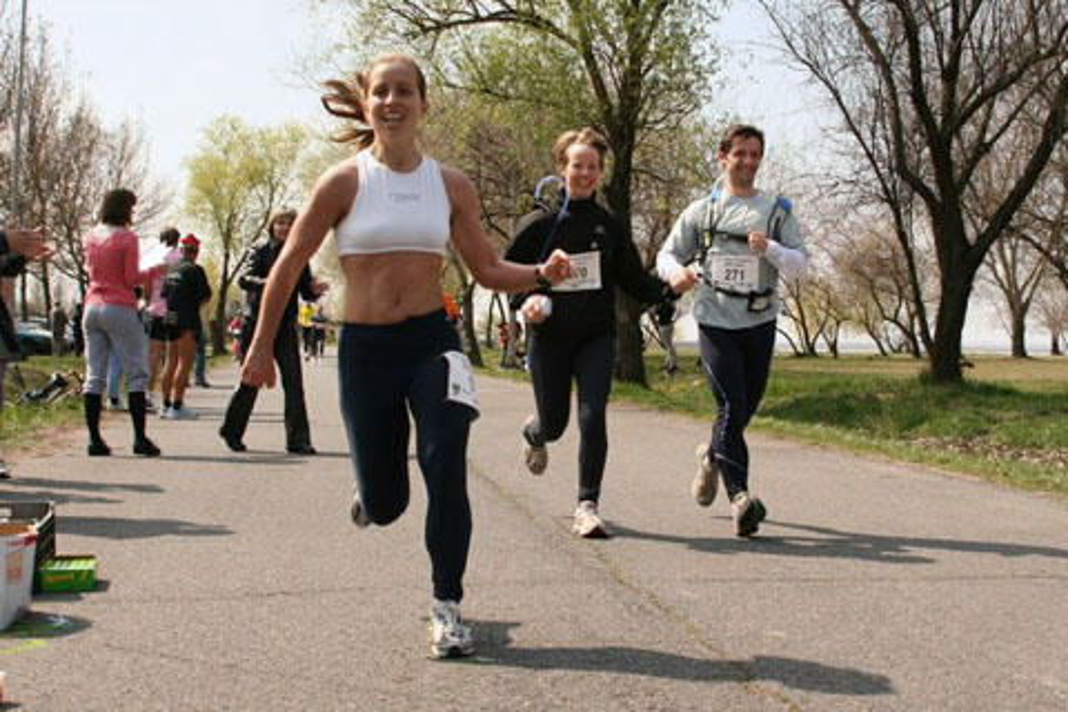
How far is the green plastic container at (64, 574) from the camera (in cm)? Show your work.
Edges: (38, 575), (97, 574)
True span ≈ 23.8 cm
Span in the image = √((97 − 38)² + (575 − 574)²) = 59 px
Focal length ≈ 1140 px
Depth = focal length × true span / span in the image = 1140 × 23.8 / 59 = 459.9 cm
